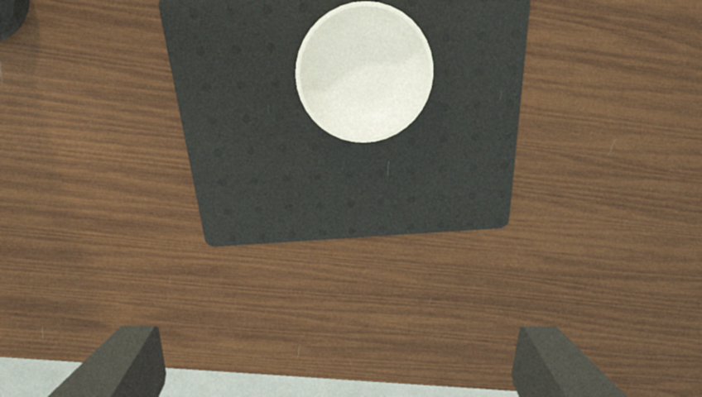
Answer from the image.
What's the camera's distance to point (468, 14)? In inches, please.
14.8 in

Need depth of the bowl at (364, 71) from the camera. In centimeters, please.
38.5 cm

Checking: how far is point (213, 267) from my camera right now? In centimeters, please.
46.0 cm

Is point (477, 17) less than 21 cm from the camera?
no

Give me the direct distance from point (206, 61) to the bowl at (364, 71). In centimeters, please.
13.0 cm

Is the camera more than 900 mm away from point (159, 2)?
no

